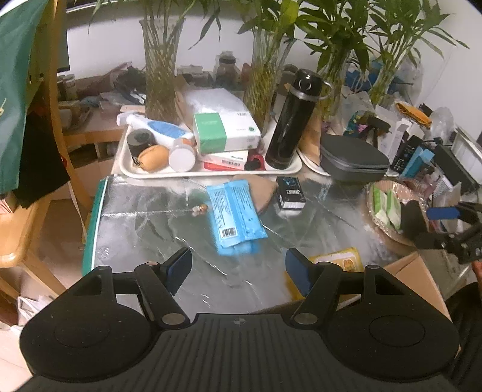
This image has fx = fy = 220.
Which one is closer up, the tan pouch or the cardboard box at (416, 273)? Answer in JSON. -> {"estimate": "cardboard box"}
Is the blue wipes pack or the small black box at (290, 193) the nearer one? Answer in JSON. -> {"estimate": "blue wipes pack"}
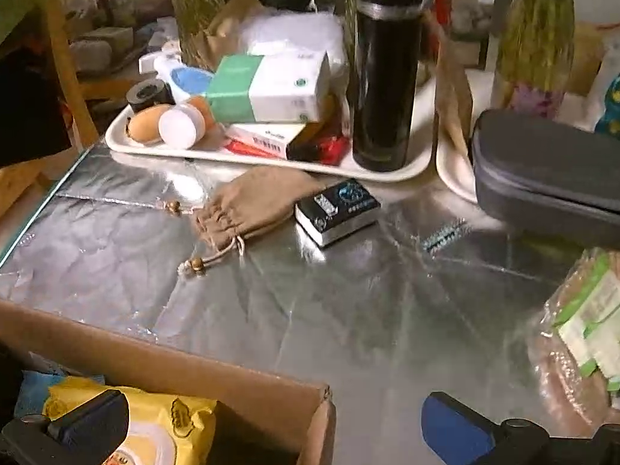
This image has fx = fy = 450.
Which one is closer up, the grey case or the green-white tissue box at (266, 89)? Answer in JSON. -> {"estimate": "grey case"}
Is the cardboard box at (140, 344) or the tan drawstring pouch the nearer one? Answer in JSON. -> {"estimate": "cardboard box"}
